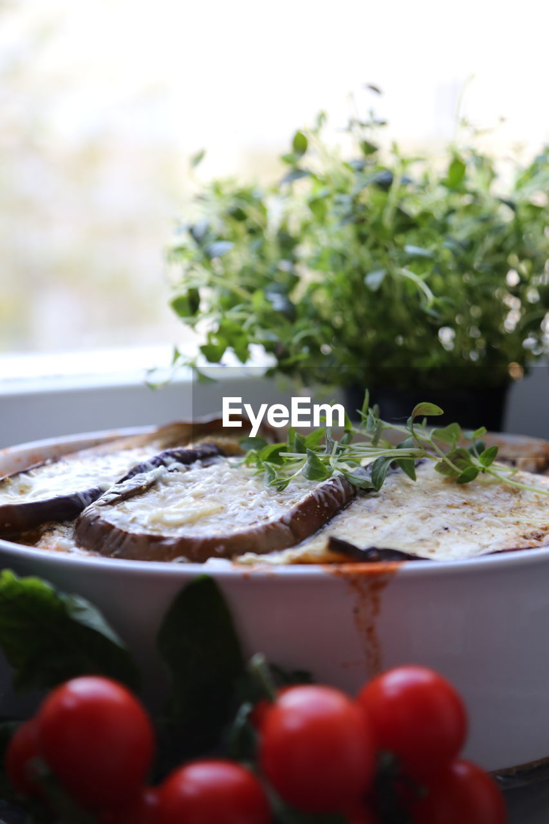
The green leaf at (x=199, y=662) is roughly 2.3 cm across.
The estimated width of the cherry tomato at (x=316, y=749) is 2.9 cm.
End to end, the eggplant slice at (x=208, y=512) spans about 9.2 cm.
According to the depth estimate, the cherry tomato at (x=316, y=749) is 30.6 cm from the camera.
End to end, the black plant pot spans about 7.8 cm.
